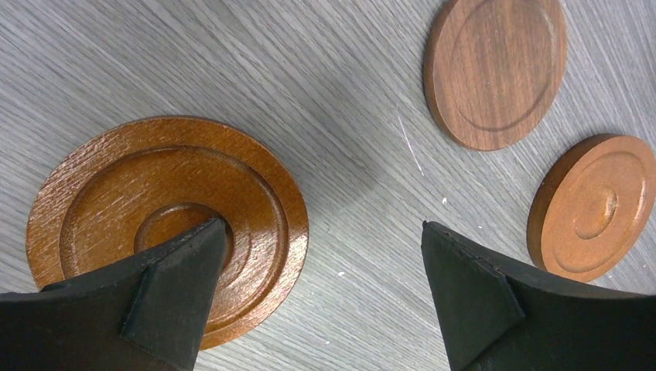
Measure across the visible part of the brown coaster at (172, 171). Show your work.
Actual span ≈ 10.7 cm
Edges: (50, 175), (300, 269)
Span in pixels = √((300 - 50)² + (269 - 175)²) = 267 px
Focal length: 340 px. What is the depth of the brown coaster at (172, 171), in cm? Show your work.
Distance = focal length × actual span / span in pixels = 340 × 10.7 / 267 = 13.6 cm
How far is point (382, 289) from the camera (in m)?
0.20
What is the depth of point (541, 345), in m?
0.07
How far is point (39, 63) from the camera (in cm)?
11.7
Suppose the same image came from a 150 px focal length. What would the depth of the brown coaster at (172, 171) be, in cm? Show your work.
Distance = focal length × actual span / span in pixels = 150 × 10.7 / 267 = 6.0 cm
